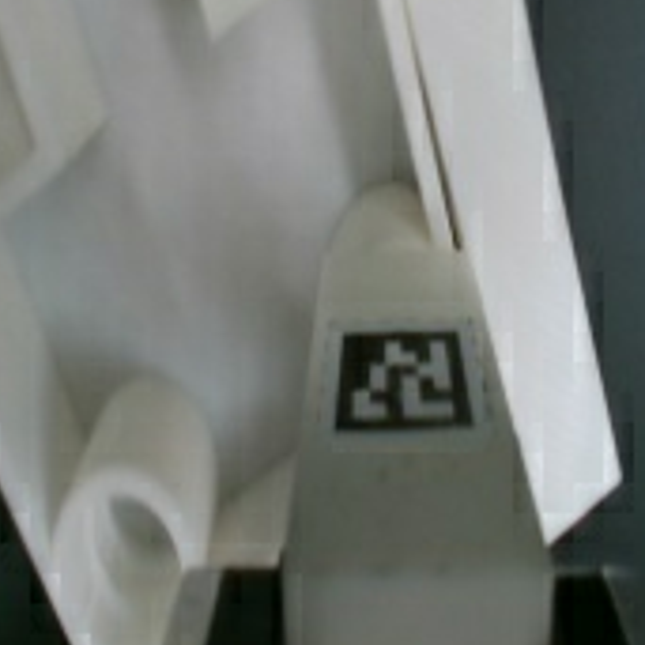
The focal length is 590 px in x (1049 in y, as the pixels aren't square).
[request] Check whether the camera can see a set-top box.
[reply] No
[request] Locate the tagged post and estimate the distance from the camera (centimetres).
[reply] 405,371, 8.7 centimetres
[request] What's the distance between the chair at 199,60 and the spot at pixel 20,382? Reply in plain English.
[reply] This image doesn't seem to have a chair in it.
